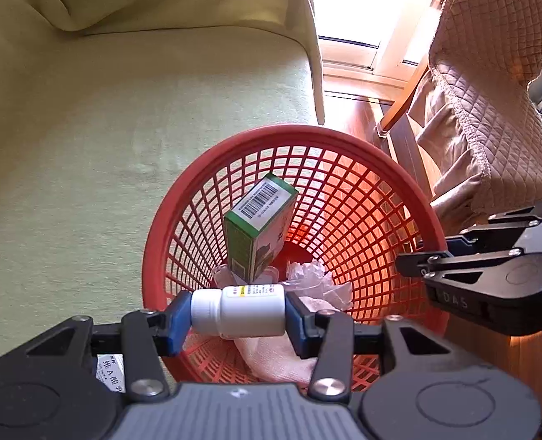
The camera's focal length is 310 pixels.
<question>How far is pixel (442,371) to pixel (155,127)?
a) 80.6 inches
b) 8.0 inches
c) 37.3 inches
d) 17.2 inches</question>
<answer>d</answer>
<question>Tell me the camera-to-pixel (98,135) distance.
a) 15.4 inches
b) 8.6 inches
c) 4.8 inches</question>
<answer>a</answer>
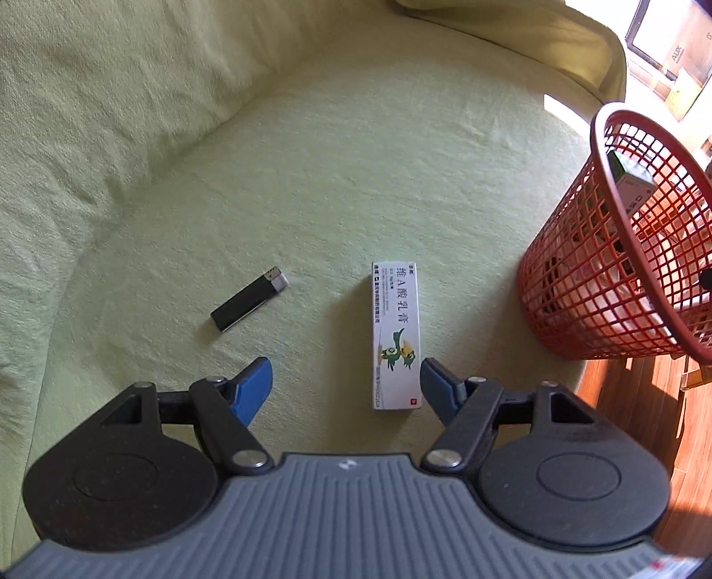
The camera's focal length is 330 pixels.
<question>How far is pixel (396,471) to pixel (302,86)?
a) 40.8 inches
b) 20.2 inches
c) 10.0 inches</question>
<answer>b</answer>
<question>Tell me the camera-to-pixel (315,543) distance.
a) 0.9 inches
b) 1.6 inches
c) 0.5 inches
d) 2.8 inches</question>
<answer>b</answer>
